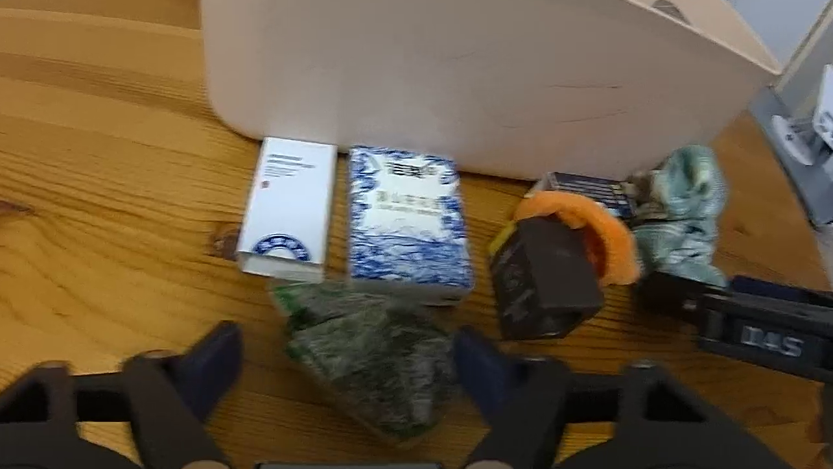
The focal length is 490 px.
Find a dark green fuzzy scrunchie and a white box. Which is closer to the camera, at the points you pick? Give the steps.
Dark green fuzzy scrunchie: pixel (373, 357), depth ≈ 14.3 cm
White box: pixel (291, 208), depth ≈ 18.6 cm
Comparison: 14.3 < 18.6
Closer to the camera: dark green fuzzy scrunchie
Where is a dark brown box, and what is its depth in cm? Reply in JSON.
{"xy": [542, 289], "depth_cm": 16.7}
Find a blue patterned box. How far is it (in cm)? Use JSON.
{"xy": [405, 224], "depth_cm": 18.3}
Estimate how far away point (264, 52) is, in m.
0.17
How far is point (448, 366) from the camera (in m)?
0.15
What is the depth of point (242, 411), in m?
0.15
